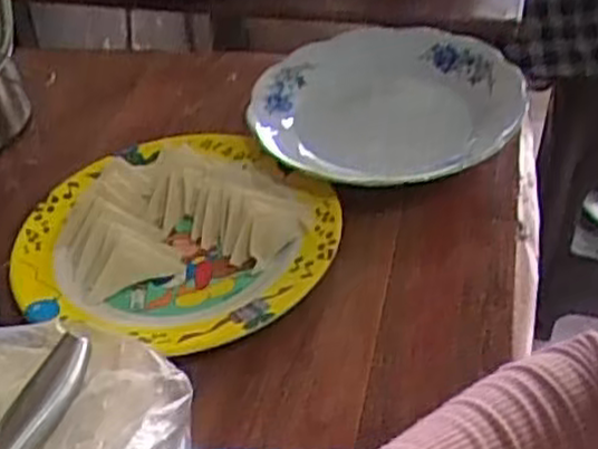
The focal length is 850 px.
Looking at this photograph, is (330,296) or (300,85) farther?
(300,85)

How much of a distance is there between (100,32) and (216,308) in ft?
4.534

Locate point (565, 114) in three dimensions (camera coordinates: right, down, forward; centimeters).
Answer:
(40.1, -16.6, 126.4)

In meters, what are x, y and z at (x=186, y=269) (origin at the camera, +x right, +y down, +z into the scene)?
(-0.075, 0.030, 0.573)

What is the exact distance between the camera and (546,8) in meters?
1.304

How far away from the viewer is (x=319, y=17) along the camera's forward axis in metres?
0.961

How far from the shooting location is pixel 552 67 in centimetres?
130.3

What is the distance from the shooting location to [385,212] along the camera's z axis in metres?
0.582

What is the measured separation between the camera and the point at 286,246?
57.1 centimetres

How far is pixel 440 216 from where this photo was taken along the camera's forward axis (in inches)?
23.31

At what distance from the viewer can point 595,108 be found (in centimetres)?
124.9

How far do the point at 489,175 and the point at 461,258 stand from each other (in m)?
0.073

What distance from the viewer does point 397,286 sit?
0.555 meters

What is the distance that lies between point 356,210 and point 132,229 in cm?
15.4

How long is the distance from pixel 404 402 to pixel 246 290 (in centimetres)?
12.5

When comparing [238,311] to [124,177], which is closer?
[238,311]

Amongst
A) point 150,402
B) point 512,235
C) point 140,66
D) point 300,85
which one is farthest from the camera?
point 140,66

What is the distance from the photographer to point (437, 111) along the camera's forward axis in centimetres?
66.3

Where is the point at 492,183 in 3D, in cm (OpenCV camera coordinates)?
(14.1, -3.0, 61.2)

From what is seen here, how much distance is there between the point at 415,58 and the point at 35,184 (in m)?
0.334

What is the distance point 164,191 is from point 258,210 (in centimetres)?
8.6

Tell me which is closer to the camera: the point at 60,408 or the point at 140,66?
the point at 60,408

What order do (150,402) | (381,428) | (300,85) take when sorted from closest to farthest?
(150,402) < (381,428) < (300,85)
